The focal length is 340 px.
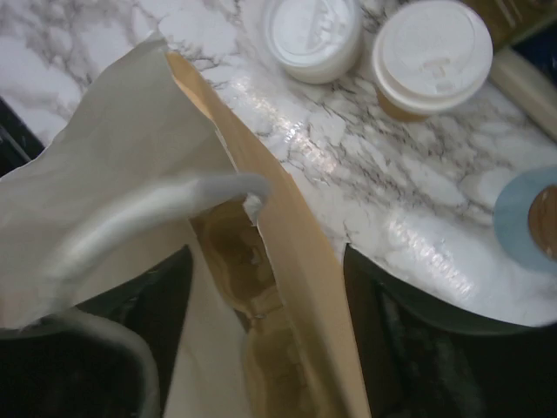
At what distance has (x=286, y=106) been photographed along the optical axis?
37.8cm

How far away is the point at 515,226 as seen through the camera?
29.7cm

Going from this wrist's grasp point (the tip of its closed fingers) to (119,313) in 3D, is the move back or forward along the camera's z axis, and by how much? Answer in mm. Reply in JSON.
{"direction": "back", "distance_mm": 68}

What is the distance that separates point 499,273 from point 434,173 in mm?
117

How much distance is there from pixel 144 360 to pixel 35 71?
19.44 inches

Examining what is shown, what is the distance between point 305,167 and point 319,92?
83 mm

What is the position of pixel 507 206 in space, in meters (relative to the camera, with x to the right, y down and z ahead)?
(0.213, -0.004, 0.317)

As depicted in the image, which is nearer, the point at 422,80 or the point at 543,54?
the point at 422,80

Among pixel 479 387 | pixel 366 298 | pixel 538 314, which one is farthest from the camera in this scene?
pixel 538 314

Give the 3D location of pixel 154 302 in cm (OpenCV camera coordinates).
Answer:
(-3.7, 2.7, 9.9)

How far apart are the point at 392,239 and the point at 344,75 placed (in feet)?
0.60

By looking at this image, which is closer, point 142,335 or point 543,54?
point 142,335

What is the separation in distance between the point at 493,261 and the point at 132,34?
1.574 ft

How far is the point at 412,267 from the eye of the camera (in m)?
0.35

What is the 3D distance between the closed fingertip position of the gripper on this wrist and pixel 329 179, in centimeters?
23.2

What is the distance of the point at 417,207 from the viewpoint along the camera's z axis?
0.35 metres

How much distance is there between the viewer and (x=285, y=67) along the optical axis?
1.109 feet

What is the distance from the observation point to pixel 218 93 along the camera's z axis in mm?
392

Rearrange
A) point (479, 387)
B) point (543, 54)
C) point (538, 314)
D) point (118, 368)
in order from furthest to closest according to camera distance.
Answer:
point (538, 314) > point (543, 54) > point (118, 368) > point (479, 387)

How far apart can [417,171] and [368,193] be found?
55 mm

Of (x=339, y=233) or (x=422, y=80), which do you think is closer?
(x=422, y=80)

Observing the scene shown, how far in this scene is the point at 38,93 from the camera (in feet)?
1.42

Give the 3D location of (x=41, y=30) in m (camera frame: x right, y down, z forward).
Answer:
(-0.308, -0.231, 0.434)

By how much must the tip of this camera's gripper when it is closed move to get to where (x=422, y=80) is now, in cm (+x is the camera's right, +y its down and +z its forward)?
(11.3, -11.8, 10.8)

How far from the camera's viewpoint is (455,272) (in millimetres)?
344

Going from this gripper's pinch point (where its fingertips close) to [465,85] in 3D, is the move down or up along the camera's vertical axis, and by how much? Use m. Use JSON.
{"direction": "up", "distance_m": 0.112}

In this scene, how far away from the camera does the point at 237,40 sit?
38.9 centimetres
